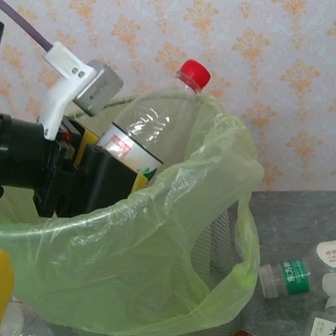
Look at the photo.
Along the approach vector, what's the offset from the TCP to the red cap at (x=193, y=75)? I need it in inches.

10.4 inches forward.

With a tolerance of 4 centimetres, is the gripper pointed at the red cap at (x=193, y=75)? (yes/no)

Yes

